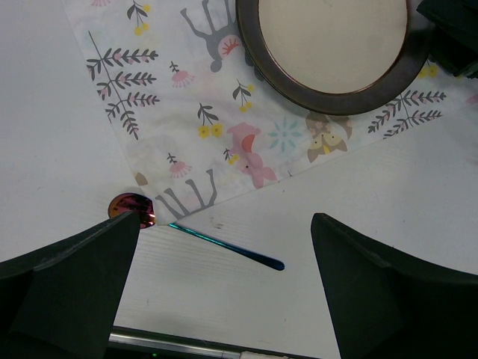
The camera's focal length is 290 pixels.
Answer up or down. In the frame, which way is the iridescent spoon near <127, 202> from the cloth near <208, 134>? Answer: Down.
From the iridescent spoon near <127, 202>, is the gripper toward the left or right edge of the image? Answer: Right.
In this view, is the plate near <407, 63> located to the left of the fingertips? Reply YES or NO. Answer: NO.
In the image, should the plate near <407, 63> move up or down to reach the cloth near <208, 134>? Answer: Down.
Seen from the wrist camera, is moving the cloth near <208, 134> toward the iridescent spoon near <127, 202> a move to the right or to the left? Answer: Left.
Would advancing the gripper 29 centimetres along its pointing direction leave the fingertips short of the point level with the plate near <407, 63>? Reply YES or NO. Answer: NO.
